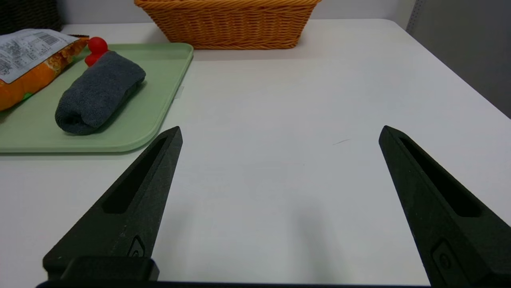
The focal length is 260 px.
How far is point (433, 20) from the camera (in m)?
0.624
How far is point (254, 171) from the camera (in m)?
0.241
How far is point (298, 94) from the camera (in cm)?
33.8
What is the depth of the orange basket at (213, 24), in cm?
41.7
